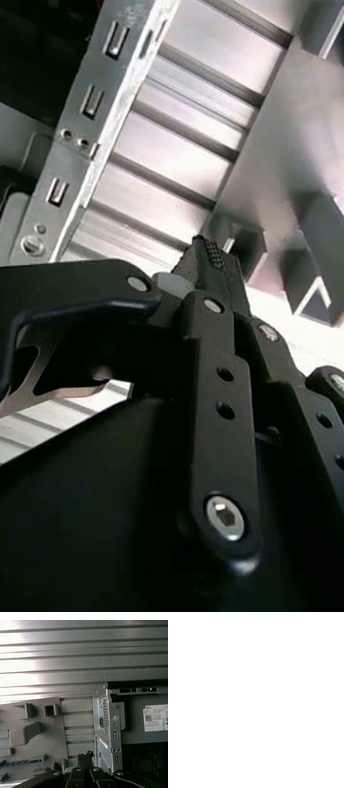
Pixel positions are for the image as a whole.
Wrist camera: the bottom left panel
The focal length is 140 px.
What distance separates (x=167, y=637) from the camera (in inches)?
16.04

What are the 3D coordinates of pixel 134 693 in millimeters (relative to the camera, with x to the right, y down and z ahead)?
(79, -16, 222)

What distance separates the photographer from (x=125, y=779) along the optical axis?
0.340 feet

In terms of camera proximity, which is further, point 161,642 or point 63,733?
point 161,642

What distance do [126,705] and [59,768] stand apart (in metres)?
0.246

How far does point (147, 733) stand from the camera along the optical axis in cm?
23.2

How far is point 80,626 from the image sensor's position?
390 mm

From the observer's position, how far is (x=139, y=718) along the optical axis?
0.232 metres

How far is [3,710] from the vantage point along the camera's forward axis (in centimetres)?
35.8

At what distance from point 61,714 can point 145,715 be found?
0.213 meters

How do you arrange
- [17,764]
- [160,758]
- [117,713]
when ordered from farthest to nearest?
[160,758]
[17,764]
[117,713]

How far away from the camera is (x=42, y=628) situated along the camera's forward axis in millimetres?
383

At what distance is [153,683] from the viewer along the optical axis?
22.5 centimetres

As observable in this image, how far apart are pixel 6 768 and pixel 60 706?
22.0 centimetres

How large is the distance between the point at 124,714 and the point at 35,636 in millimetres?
328

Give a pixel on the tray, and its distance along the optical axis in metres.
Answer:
(45,735), 0.365 metres

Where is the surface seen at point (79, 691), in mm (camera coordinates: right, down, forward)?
(-12, -33, 384)

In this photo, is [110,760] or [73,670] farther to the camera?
[73,670]
